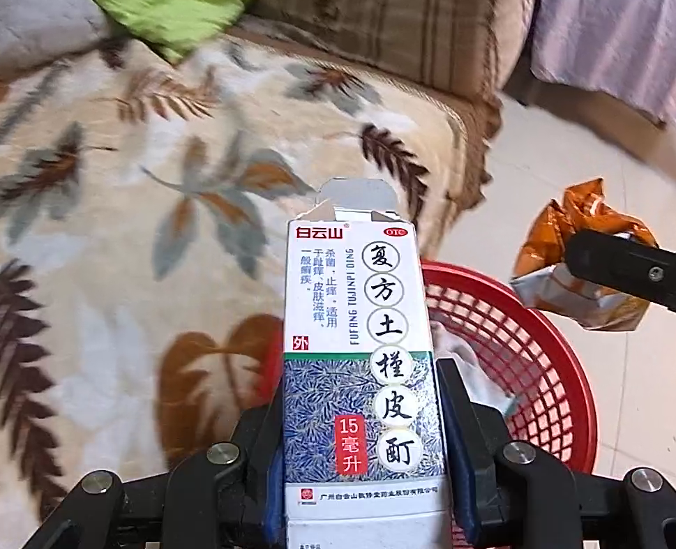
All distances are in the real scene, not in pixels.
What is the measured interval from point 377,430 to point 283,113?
0.400m

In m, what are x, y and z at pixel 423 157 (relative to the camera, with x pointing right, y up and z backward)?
(0.089, 0.123, -0.431)

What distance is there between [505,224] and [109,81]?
0.955m

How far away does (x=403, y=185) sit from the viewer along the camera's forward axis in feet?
1.299

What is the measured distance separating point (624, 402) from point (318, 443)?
0.923m

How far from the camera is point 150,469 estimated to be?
7.77 inches

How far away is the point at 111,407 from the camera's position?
20.8cm

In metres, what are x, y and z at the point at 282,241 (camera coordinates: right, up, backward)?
(-0.040, 0.024, -0.309)

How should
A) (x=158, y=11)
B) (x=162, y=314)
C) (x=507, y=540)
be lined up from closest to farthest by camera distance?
(x=507, y=540)
(x=162, y=314)
(x=158, y=11)

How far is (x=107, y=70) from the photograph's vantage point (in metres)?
0.478

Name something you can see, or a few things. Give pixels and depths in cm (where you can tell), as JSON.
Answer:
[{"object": "wrapper", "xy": [577, 222]}, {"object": "cloth-covered table", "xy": [647, 40], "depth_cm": 114.8}, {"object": "red mesh basket", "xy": [535, 375]}]

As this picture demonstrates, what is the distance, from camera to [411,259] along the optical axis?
0.356 ft

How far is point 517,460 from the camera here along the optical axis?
0.073 meters

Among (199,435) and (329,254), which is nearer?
(329,254)

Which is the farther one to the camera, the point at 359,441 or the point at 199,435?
the point at 199,435

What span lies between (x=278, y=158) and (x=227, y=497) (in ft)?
1.059

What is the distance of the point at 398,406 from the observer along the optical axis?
8.8cm

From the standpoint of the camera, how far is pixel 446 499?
0.078 metres
